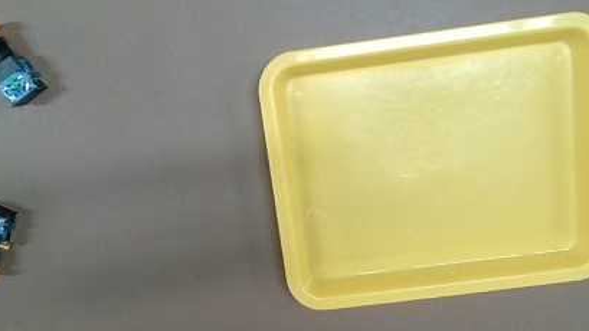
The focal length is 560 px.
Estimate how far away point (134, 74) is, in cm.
56.2
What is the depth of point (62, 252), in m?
0.607
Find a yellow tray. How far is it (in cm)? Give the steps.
Position in the image: (441, 161)
Opposite edges: (429, 34), (465, 293)
Size in pixels = sqrt((465 - 429)^2 + (293 - 34)^2) = 261 px
Actual size: about 26.1 cm
Distance = focal length * actual size / size in pixels = 560 * 26.1 / 261 = 56.0 cm
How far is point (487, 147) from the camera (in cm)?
56.4
